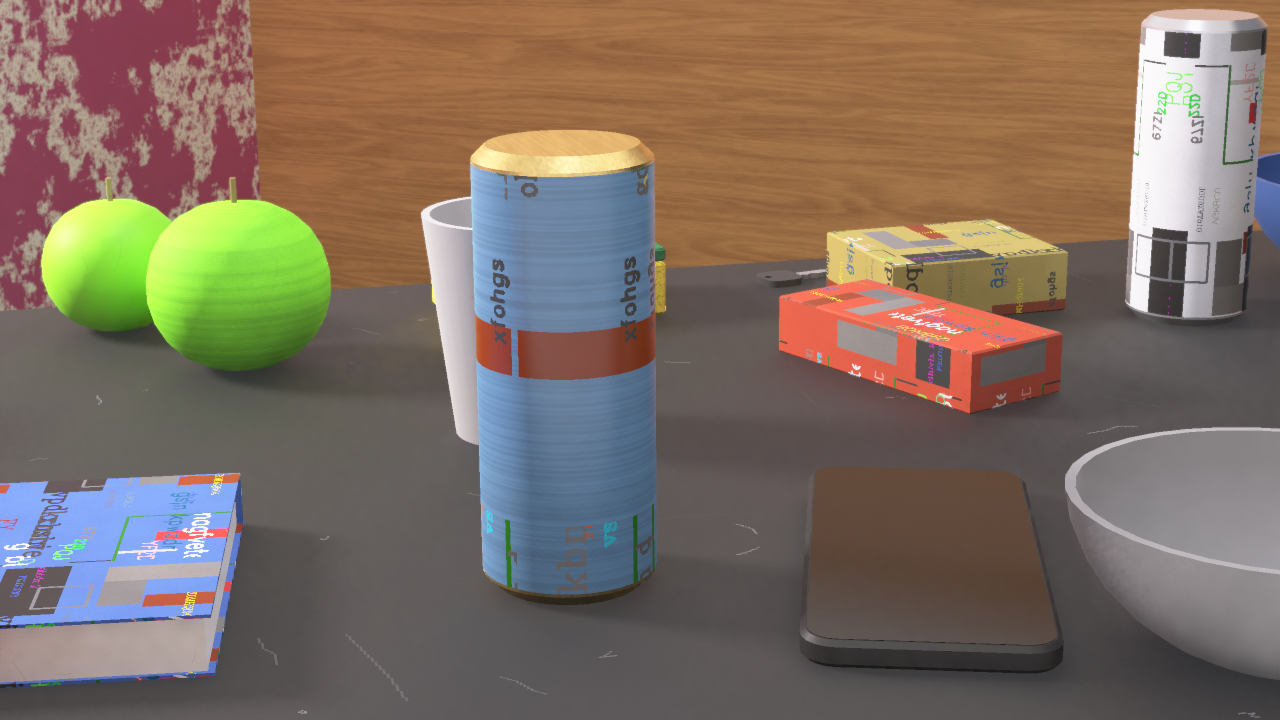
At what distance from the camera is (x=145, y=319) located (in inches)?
35.37

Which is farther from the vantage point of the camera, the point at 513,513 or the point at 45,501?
the point at 45,501

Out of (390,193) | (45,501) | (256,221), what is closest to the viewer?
(45,501)

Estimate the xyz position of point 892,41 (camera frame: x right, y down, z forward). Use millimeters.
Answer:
(511, -645, 4145)

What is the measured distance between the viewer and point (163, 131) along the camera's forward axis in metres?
4.519

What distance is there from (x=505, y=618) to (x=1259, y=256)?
576mm

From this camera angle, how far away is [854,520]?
648 millimetres

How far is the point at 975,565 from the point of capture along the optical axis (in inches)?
24.05

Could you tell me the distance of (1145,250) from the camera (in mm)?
904

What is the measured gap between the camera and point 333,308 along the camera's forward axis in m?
0.947

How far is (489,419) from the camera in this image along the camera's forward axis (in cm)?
59.8

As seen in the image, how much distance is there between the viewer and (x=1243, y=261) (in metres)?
0.901

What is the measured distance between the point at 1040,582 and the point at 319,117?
4296mm

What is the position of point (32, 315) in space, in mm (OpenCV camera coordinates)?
(-278, -20, 939)

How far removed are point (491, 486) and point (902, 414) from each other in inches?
9.10

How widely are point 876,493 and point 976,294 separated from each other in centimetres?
26.5

